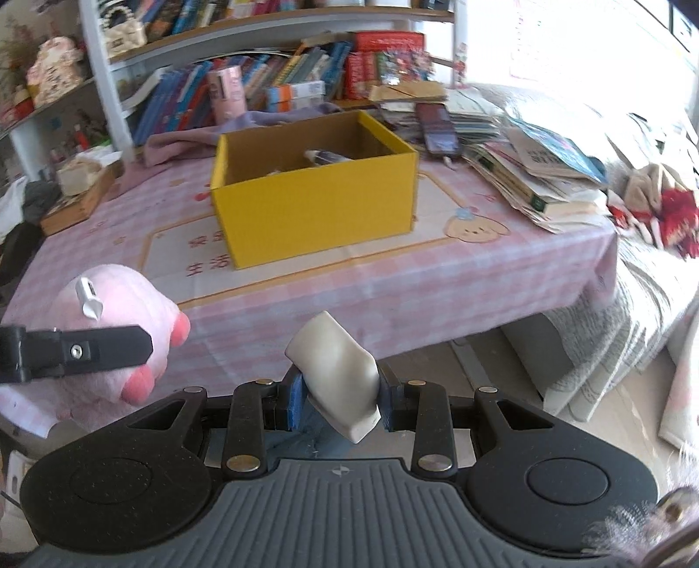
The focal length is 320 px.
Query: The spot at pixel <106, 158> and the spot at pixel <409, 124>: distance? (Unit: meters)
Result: 0.679 meters
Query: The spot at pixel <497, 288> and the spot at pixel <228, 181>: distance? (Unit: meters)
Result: 0.427 meters
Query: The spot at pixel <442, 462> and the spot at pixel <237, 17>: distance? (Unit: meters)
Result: 0.923 meters
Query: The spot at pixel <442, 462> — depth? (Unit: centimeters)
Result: 5.6 centimeters
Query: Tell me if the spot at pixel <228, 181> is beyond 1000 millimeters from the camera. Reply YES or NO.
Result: NO
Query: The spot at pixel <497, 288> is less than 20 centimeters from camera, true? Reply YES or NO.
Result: NO
